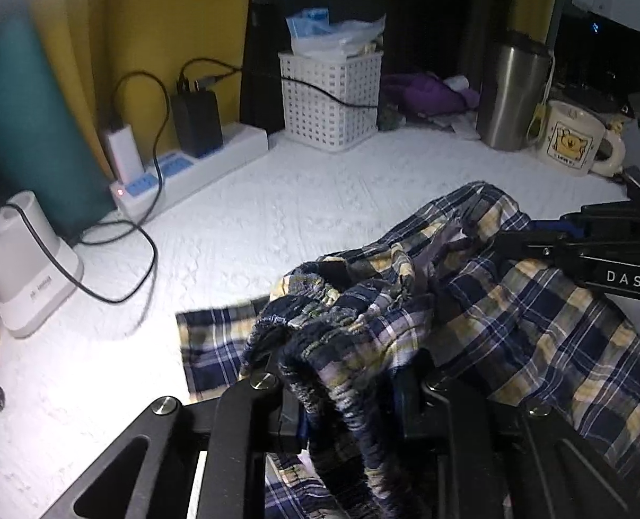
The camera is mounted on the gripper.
Farther one, point <446, 112> or the white slotted basket located at <316, 118>? Probably point <446, 112>.
Depth estimate for the white quilted tabletop located at <301, 216>, please. 11.5 inches.
At what distance from the camera does the bear mug located at <574, 142> appear? Its depth is about 12.3 inches.
From the camera's viewpoint, is the point located at <312, 354> closer in than point <308, 148>? (yes/no) Yes
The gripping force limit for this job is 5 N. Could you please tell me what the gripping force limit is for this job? 5 N
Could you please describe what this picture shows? Black gripper jaws are at a crumpled plaid cloth item on a white textured surface, with a power strip, a basket, a metal tumbler and a mug further back.
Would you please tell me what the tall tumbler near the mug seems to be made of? It seems to be made of metal.
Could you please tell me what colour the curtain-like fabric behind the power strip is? It is yellow.
